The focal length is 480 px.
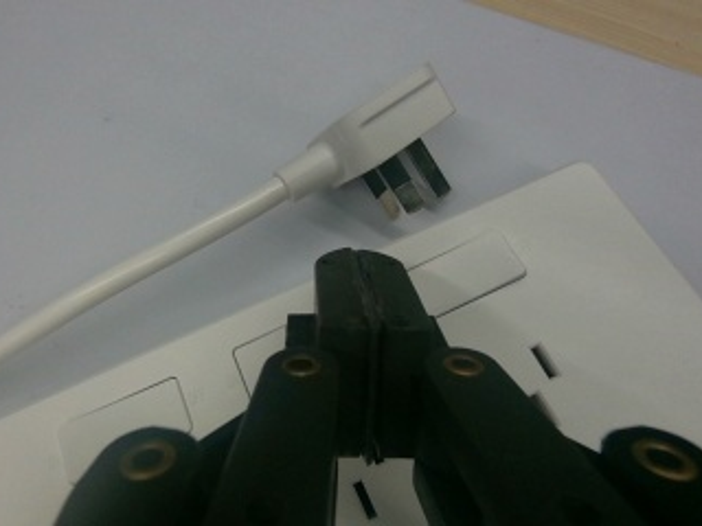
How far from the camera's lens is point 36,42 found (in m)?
0.187

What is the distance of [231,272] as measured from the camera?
14.9 centimetres

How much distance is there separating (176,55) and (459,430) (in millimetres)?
182

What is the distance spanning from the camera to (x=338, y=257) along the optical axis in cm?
9.8

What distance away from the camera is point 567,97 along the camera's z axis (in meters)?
0.178

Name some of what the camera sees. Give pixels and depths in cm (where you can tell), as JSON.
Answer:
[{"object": "strip", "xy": [606, 305], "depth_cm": 12.1}, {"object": "cable", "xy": [121, 268]}]

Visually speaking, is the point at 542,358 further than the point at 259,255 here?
No

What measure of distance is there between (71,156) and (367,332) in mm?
145

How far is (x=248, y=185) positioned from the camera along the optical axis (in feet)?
0.531

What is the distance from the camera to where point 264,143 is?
0.554ft

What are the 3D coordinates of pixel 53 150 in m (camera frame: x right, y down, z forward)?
(-0.110, -0.042, 0.166)

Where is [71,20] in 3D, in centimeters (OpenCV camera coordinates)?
(-11.9, -10.3, 19.2)

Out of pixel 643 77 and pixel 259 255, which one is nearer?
pixel 259 255

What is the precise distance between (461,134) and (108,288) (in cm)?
12.6

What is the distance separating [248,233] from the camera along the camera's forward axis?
0.155 m

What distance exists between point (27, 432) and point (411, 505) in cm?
8.9

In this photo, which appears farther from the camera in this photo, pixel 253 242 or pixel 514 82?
pixel 514 82

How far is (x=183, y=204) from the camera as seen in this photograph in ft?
0.519
